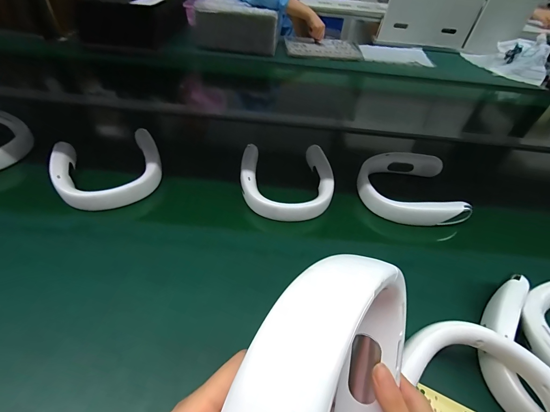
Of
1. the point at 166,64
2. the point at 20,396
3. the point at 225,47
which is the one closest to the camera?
the point at 20,396

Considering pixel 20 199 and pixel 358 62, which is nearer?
pixel 20 199

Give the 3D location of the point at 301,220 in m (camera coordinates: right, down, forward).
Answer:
(0.052, 0.029, 0.553)

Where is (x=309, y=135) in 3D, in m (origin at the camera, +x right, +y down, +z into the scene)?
(0.222, -0.448, 1.793)

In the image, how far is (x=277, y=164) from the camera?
74.27 inches

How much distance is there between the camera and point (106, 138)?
1.12 m

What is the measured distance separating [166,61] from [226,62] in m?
0.33

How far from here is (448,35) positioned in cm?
134.5

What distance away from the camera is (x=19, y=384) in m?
0.32

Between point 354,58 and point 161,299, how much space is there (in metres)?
1.23

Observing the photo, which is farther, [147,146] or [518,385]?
[147,146]

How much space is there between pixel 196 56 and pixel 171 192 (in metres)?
0.89

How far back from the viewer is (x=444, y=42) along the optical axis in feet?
4.49

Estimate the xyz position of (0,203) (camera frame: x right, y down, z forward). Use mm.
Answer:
(-622, -6, 639)

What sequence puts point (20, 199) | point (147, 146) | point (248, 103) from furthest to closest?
1. point (248, 103)
2. point (20, 199)
3. point (147, 146)

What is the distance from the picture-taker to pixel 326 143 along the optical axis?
1718 millimetres

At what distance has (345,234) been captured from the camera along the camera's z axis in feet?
1.76

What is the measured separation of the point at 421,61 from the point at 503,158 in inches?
25.48

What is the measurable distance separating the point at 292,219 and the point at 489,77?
1240mm

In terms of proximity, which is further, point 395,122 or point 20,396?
point 395,122

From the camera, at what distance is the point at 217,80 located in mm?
1297

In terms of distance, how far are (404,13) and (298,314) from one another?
1633mm

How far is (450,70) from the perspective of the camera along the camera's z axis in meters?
1.24
